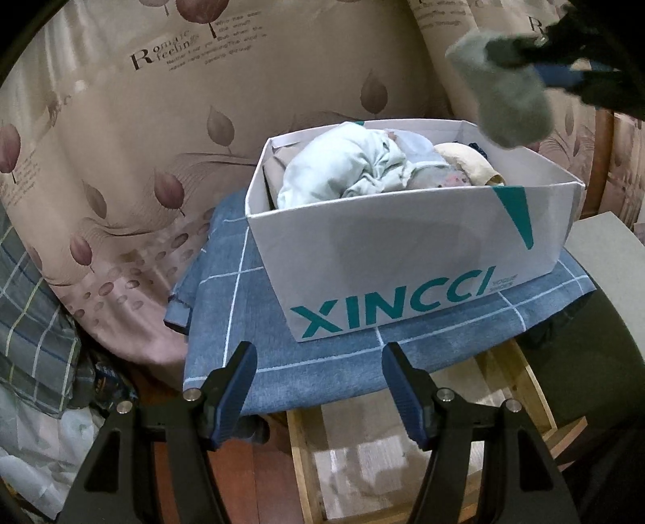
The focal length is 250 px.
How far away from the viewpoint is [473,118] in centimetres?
26.1

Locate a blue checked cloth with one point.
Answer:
(250, 315)

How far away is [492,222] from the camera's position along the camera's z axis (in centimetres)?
12.6

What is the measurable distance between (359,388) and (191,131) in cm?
48.3

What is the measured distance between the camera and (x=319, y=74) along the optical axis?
1.039ft

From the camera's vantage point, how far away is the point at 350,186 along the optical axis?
0.487 feet

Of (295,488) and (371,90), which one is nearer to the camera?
(371,90)

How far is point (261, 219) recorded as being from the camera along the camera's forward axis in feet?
0.377

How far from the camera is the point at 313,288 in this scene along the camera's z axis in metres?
0.153

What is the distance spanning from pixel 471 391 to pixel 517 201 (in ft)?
1.074

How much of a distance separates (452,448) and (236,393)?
7.6 centimetres

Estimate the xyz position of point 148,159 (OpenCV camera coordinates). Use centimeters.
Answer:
(-32.7, -22.8, 35.1)

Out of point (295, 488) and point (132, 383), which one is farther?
point (132, 383)

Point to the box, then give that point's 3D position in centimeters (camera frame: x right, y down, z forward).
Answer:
(403, 250), at (4.9, -1.6, 13.8)

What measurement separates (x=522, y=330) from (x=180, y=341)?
63.0 centimetres

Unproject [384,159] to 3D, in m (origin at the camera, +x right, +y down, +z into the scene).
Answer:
(0.047, -0.084, 0.158)

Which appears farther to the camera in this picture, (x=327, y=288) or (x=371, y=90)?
(x=371, y=90)

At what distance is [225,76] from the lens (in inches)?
11.58

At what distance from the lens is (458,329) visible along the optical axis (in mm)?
170
